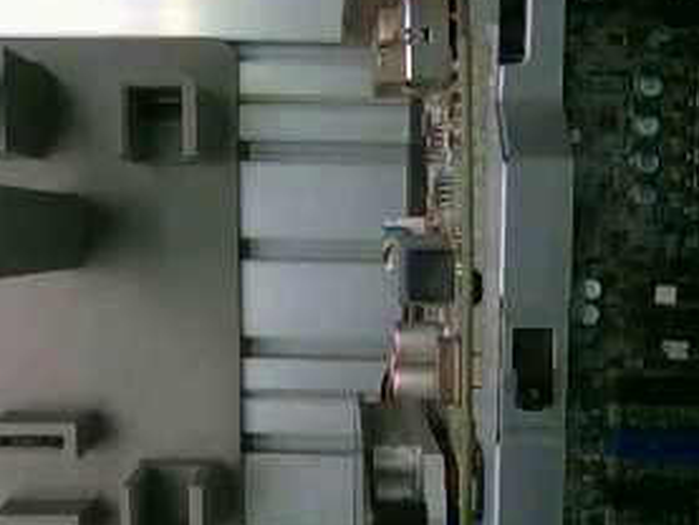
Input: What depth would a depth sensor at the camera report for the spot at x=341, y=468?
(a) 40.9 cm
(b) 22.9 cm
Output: (a) 40.9 cm
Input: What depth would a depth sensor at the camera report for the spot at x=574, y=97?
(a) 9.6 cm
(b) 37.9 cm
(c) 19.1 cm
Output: (b) 37.9 cm
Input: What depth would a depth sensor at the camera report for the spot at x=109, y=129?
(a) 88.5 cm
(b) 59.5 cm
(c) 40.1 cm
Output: (c) 40.1 cm
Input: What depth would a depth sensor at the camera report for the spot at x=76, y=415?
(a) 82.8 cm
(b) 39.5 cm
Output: (b) 39.5 cm
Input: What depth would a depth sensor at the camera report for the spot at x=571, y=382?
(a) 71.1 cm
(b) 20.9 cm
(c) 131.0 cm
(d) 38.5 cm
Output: (d) 38.5 cm
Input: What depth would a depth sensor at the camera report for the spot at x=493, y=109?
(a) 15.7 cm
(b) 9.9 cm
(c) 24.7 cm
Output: (c) 24.7 cm
